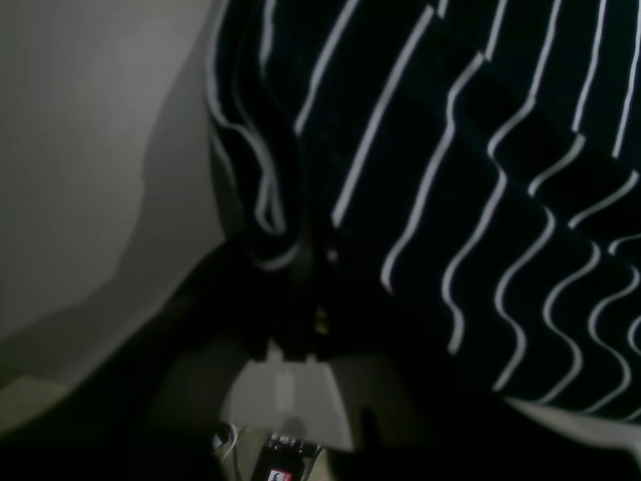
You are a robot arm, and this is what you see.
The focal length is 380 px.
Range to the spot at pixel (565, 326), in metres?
It's about 0.198 m away.

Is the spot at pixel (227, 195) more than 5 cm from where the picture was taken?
Yes.

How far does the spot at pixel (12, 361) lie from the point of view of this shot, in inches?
I'd estimate 4.4 in.

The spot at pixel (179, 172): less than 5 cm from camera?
No.

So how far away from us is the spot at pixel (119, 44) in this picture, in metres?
Roughly 0.115 m.

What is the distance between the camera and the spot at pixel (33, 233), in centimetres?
About 11.1 cm.

